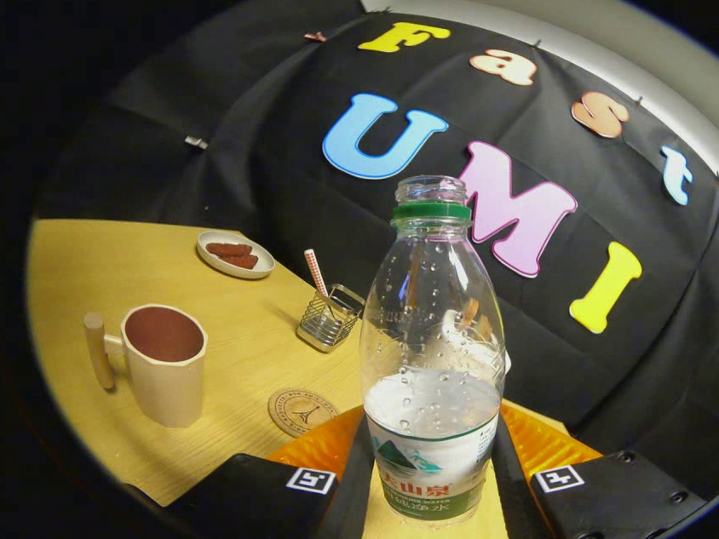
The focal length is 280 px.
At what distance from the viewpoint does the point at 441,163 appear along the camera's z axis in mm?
661

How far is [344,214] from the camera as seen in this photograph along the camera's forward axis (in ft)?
2.46

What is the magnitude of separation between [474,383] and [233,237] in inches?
30.77

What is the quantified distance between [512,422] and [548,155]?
31.29 inches

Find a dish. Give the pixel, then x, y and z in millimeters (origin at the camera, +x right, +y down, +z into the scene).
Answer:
(235,255), at (-312, -45, 649)

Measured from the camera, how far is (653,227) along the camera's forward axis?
48.4 centimetres

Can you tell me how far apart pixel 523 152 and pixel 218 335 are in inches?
32.86

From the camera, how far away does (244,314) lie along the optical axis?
1.587 ft

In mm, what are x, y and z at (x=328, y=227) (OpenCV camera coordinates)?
(-90, -132, 768)

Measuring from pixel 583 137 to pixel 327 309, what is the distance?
883 millimetres

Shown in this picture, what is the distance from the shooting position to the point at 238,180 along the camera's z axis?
902 mm

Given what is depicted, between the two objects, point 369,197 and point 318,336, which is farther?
point 369,197

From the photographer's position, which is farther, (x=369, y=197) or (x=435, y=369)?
(x=369, y=197)

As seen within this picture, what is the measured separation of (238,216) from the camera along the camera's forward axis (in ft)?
2.99

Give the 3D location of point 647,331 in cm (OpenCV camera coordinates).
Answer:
(87.6, 21.0, 49.9)

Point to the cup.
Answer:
[163,365]

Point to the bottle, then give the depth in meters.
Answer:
[432,357], 0.090 meters

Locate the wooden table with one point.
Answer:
(138, 263)

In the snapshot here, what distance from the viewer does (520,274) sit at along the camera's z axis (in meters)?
0.61

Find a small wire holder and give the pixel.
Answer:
(330, 318)

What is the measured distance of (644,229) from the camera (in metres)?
0.50

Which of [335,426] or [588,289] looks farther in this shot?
[588,289]

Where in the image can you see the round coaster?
(300, 410)
